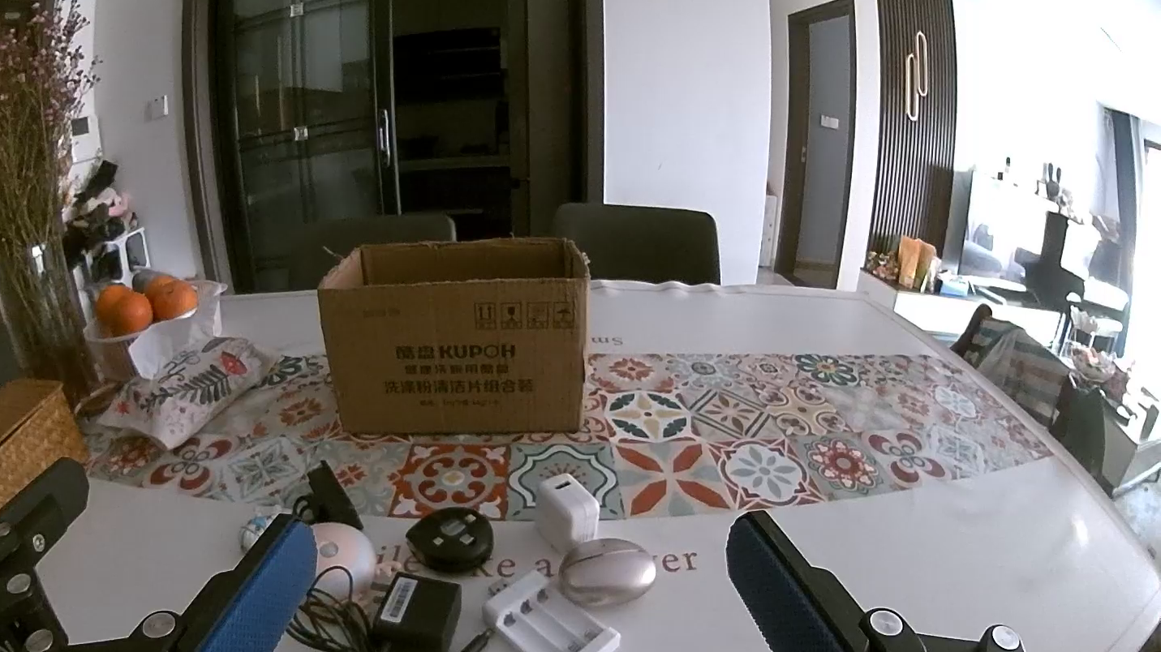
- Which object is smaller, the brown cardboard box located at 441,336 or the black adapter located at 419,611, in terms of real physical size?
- The black adapter.
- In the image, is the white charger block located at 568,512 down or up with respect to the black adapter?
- Up.
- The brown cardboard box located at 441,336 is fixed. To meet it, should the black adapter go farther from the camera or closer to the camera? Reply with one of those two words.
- Farther.
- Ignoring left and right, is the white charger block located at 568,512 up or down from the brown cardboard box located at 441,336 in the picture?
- Down.
